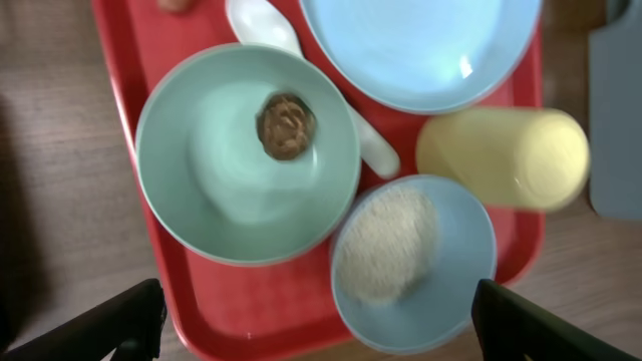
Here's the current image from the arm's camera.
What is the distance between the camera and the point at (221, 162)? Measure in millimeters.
215 millimeters
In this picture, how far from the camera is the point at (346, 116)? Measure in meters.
0.19 meters
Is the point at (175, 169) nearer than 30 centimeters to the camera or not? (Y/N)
Y
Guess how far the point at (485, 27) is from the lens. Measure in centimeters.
25 centimeters
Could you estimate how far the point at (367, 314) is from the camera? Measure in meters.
0.24 meters
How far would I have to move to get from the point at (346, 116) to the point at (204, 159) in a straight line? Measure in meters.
0.10 meters
